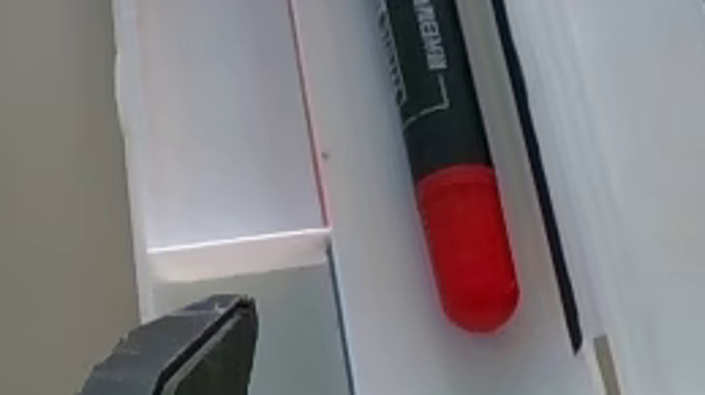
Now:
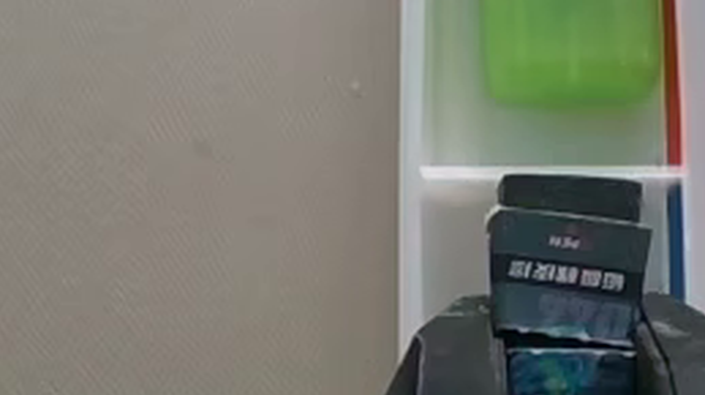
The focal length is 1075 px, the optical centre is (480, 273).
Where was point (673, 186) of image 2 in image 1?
[326, 238]
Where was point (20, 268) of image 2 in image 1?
out of view
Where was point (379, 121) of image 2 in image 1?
[118, 231]
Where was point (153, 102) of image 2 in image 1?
out of view
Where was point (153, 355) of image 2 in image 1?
out of view
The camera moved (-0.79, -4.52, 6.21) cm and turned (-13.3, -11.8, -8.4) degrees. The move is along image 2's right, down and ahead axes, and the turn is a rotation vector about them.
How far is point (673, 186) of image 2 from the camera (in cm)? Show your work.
Same point in image 1: (326, 238)
Lens distortion: small
Without the rotation = (326, 238) rotated by (13.3, 11.8, 8.4) degrees = (573, -24)
Disparity in y = -24 - 186 = -210 px
Pixels from centre = -24 - 273 = -297 px
Depth = (focal length · move down - pixels from centre · move ahead) / disparity = (1075 · (-4.52) - (-297) · 6.21) / (-210) = (-4859 - (-1844.37)) / (-210) = -3014.63 / (-210) = 14.4 cm
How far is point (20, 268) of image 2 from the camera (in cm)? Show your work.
Same point in image 1: out of view, so can't triangulate
Estimated depth ≈ 15.9 cm
